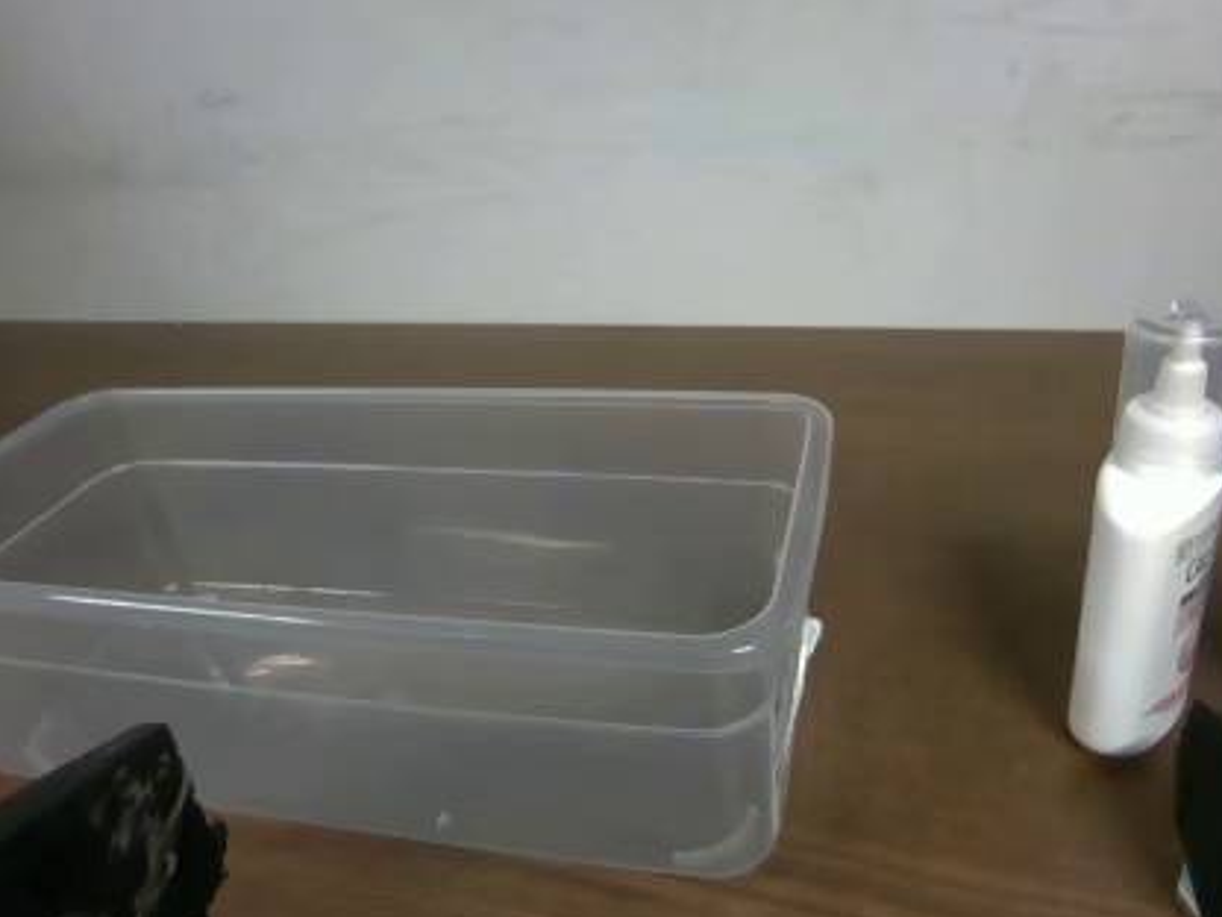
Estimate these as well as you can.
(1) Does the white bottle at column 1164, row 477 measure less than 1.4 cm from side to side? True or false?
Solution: false
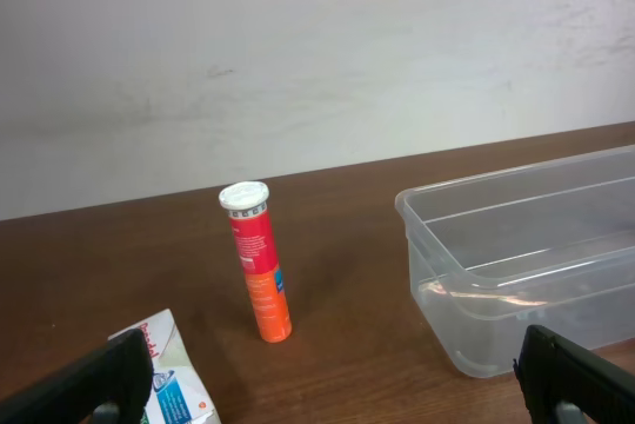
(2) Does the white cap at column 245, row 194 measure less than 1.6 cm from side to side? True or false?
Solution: false
